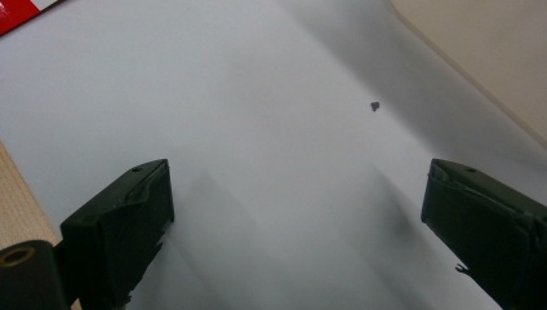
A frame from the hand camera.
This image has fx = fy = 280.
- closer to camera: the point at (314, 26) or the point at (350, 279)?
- the point at (350, 279)
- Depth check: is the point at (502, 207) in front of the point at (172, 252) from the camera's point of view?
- yes
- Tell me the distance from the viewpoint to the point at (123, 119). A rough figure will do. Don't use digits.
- five inches
